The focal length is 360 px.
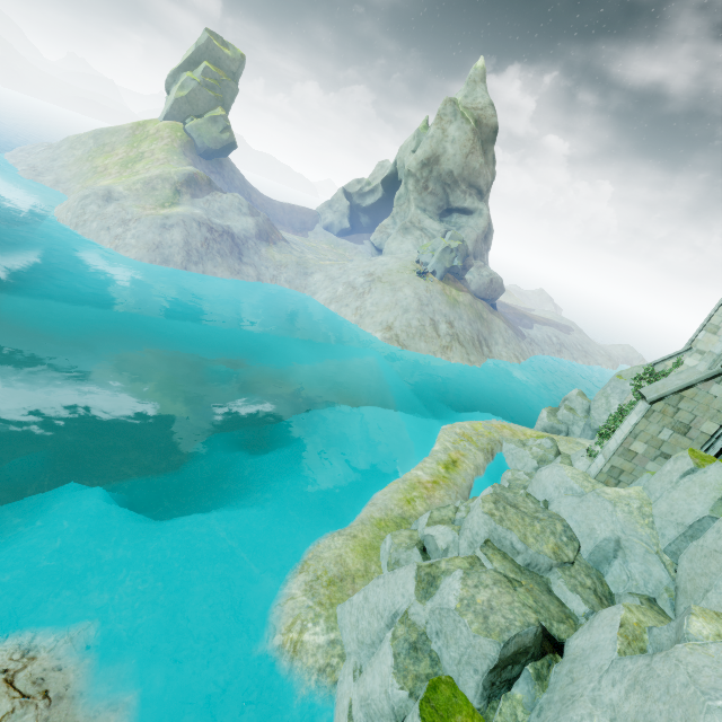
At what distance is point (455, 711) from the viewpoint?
7.42 meters

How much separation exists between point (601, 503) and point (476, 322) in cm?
3530

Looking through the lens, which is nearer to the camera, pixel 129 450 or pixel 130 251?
pixel 129 450

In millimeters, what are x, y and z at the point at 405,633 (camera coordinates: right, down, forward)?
(1056, 6456, 8555)

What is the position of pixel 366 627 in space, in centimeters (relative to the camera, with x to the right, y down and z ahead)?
(14, 744, 1006)

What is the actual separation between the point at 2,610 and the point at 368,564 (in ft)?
33.7

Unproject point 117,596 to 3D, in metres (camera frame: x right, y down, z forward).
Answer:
(-6.98, 6.75, 10.37)

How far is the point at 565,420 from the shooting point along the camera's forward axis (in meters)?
28.2

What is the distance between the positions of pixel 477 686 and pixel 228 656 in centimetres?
669

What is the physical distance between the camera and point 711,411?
11805mm

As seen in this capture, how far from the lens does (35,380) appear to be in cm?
2544

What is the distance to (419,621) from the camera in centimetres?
866

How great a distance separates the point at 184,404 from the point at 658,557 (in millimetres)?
27668

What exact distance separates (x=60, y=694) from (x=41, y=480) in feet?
40.3

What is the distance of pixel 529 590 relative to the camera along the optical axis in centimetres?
968

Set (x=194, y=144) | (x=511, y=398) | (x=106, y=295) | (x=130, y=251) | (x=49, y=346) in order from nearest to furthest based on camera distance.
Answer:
(x=49, y=346) < (x=106, y=295) < (x=130, y=251) < (x=511, y=398) < (x=194, y=144)

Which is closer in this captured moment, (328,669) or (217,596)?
(328,669)

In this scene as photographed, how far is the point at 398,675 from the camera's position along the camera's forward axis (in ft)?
26.3

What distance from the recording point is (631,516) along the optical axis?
35.5 ft

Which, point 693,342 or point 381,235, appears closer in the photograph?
point 693,342

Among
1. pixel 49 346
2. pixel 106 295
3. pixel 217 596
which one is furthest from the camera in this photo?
pixel 106 295

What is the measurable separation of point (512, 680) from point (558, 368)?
56332 mm

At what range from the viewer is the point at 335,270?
1742 inches
